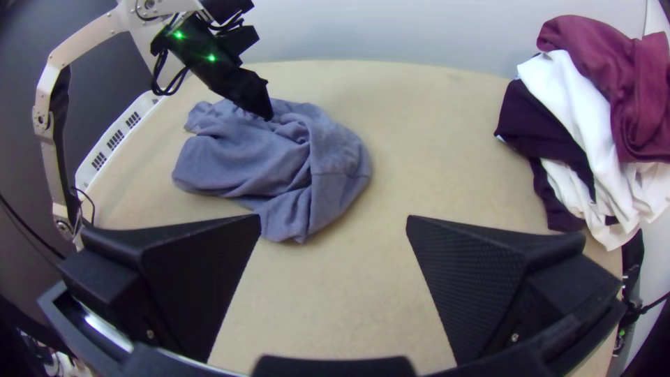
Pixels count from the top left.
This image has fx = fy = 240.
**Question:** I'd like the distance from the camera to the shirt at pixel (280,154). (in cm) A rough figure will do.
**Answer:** 26 centimetres, roughly.

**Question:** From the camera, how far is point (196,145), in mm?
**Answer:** Roughly 330 millimetres.

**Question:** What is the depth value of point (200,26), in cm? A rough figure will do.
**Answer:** Roughly 23 centimetres from the viewpoint.

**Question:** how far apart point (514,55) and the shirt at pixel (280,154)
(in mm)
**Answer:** Approximately 596 millimetres.

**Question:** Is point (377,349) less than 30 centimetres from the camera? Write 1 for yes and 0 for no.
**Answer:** 1

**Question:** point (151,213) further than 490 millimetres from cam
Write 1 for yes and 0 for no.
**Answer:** 0

